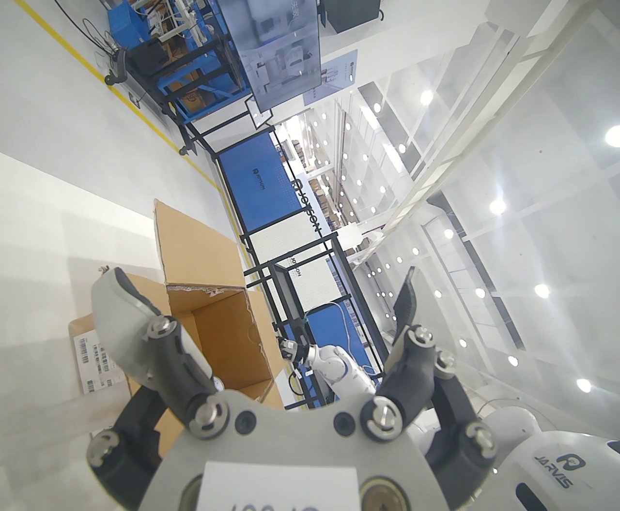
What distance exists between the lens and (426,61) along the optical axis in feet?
12.804

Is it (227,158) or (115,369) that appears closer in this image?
(115,369)

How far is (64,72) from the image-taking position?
4.106 feet

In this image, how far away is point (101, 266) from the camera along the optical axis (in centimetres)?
39.0

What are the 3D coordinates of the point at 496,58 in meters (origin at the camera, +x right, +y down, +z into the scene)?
(3.437, -3.455, 3.558)

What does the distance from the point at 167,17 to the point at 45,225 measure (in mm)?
3138

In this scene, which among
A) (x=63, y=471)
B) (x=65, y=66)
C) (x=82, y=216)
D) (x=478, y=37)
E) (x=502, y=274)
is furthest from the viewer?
(x=502, y=274)

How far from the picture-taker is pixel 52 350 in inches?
10.41

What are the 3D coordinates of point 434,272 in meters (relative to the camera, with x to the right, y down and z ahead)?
(3.490, 0.325, 5.751)

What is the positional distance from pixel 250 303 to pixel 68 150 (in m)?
1.393

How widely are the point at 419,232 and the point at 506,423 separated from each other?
19.889ft

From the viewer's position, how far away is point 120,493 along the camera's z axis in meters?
0.056

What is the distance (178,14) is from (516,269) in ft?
20.684

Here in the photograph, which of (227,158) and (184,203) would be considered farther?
(227,158)

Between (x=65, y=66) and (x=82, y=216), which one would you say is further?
(x=65, y=66)

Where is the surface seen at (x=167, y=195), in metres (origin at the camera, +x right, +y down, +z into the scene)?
(-1.116, -0.559, 1.976)

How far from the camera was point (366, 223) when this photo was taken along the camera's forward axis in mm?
5718

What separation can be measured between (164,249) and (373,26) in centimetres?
417.6

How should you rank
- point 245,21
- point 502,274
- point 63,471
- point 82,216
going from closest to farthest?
point 63,471 < point 82,216 < point 245,21 < point 502,274

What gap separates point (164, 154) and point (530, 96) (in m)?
6.411

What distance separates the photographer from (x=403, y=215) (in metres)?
5.875

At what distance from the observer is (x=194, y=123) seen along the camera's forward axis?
3.219m

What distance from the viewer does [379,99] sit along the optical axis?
438.1 cm
